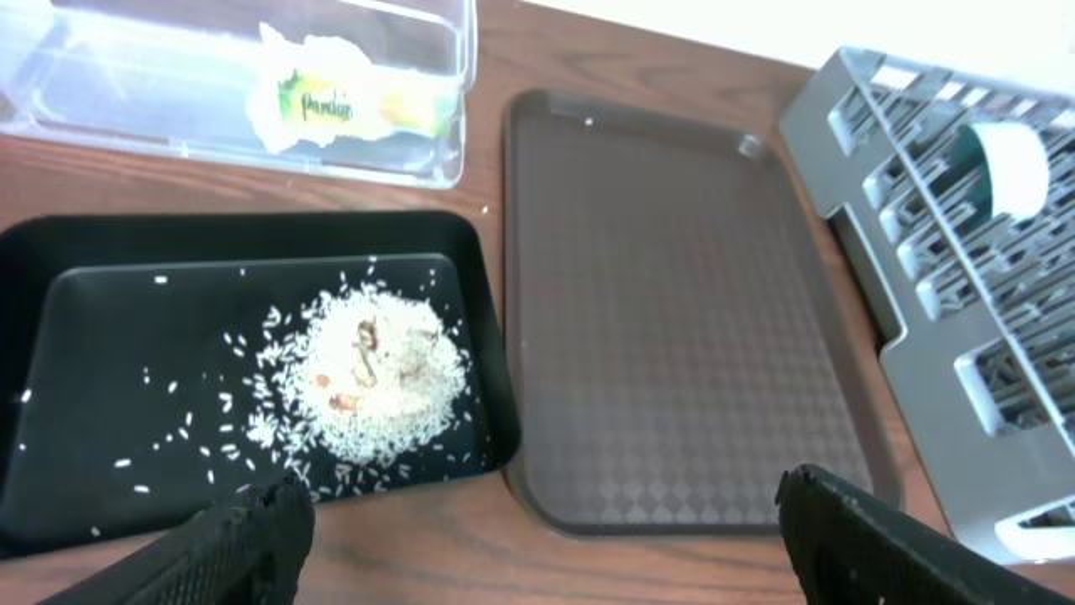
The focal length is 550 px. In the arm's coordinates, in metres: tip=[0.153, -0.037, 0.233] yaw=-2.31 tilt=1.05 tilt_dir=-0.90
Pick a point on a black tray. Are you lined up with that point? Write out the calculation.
Black tray: at (98, 325)
Going straight down, the gripper lands at: (410, 600)
Error right in the image: about -0.206 m
Error up in the image: about 0.140 m
Image right, in the arm's axes = (cos(yaw), sin(yaw)) = (cos(-2.31), sin(-2.31)) = (-0.674, -0.739)
Image up, in the arm's axes = (-sin(yaw), cos(yaw)) = (0.739, -0.674)
Move = error right * image right + error up * image up = -0.206 * (-0.674, -0.739) + 0.140 * (0.739, -0.674) = (0.242, 0.058) m
New position = tip + move = (0.153, -0.037) + (0.242, 0.058) = (0.395, 0.021) m
Length of the move = sqrt(0.242^2 + 0.058^2) = 0.249 m
Lined up (within 0.02 m)? 0.249 >= 0.02, so no
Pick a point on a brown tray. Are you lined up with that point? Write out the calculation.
Brown tray: at (692, 389)
Going straight down, the gripper lands at: (410, 600)
Error right in the image: about 0.191 m
Error up in the image: about 0.148 m
Image right, in the arm's axes = (cos(yaw), sin(yaw)) = (cos(-2.31), sin(-2.31)) = (-0.674, -0.739)
Image up, in the arm's axes = (-sin(yaw), cos(yaw)) = (0.739, -0.674)
Move = error right * image right + error up * image up = 0.191 * (-0.674, -0.739) + 0.148 * (0.739, -0.674) = (-0.019, -0.241) m
New position = tip + move = (0.153, -0.037) + (-0.019, -0.241) = (0.134, -0.278) m
Length of the move = sqrt((-0.019)^2 + (-0.241)^2) = 0.242 m
Lined up (within 0.02 m)? 0.242 >= 0.02, so no
